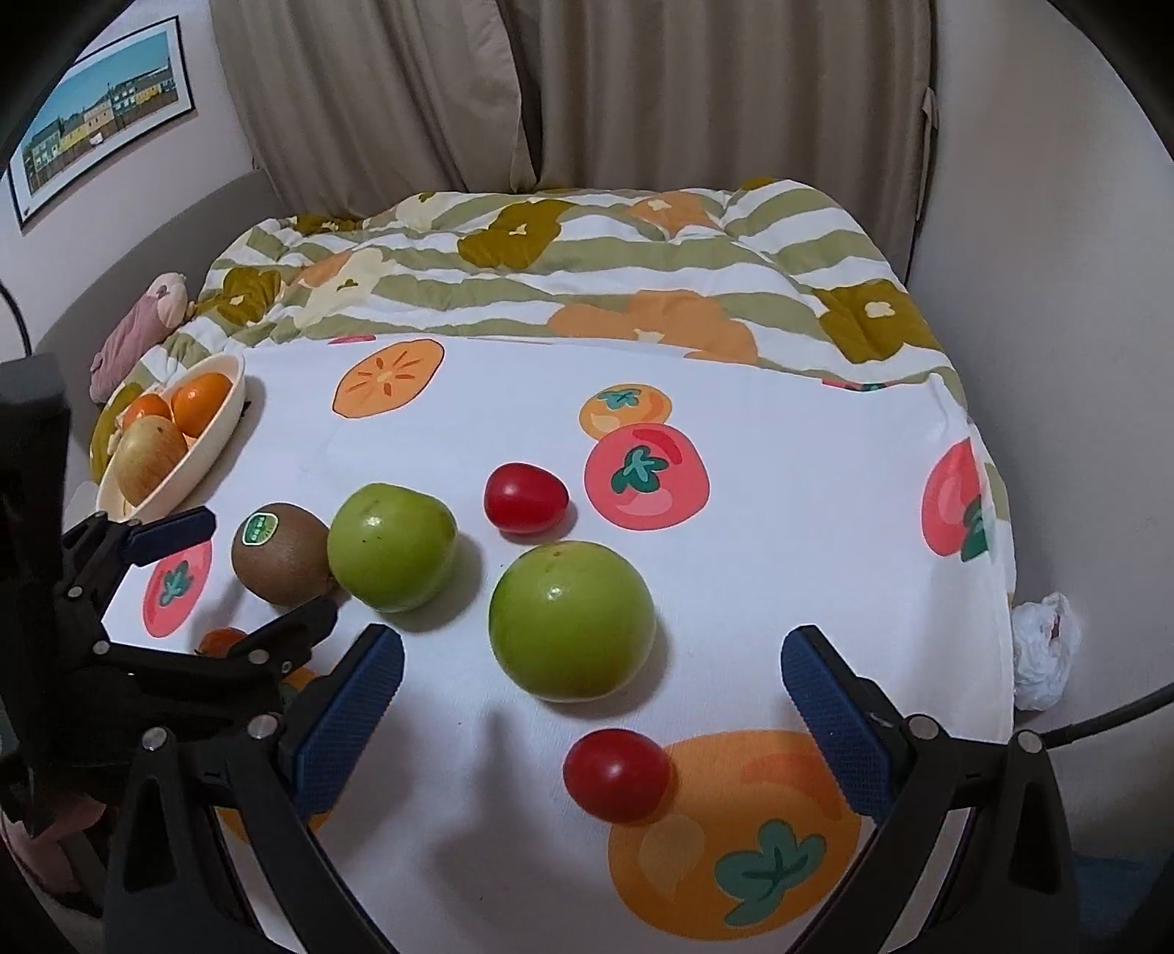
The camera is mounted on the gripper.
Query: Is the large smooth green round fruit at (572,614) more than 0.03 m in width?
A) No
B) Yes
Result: B)
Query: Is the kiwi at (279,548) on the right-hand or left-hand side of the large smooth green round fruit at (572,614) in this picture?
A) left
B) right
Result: A)
